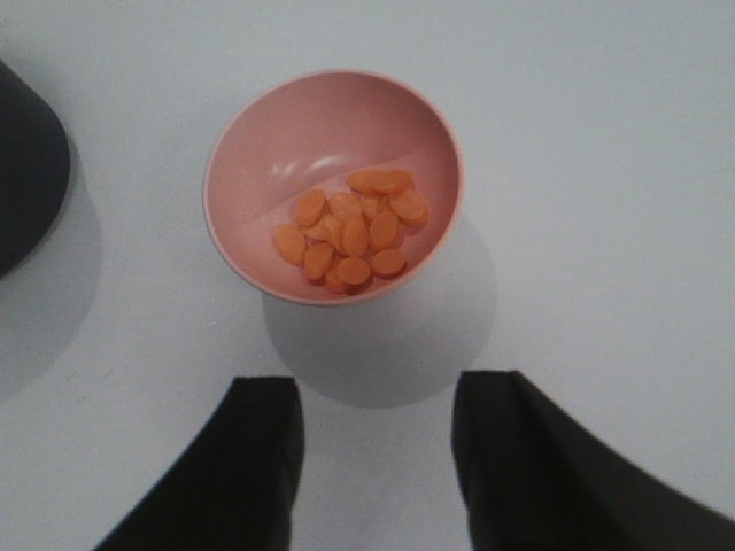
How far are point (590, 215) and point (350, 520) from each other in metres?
0.22

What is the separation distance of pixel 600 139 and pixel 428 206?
0.397 ft

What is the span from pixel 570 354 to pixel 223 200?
0.21m

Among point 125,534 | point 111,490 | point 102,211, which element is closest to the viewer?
point 125,534

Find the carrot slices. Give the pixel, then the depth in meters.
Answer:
(350, 230), 0.323 meters

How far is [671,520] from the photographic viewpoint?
0.07m

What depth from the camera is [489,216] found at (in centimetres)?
34.0

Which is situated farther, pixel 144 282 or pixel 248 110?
pixel 144 282

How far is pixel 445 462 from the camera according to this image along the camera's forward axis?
29.6 cm

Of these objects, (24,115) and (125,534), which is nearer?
(125,534)

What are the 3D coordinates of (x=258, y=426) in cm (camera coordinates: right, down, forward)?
(-1.9, 2.7, 9.5)

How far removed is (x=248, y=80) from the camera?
0.39 meters

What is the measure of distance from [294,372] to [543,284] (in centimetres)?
15.1

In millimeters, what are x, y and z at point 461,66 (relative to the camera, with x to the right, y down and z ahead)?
(60, -133, 380)

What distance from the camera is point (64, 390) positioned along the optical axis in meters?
0.33

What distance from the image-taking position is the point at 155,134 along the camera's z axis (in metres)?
0.39

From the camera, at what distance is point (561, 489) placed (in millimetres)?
82

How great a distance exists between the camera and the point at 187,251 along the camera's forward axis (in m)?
0.35

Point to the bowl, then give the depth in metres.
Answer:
[288, 125], 0.331 metres
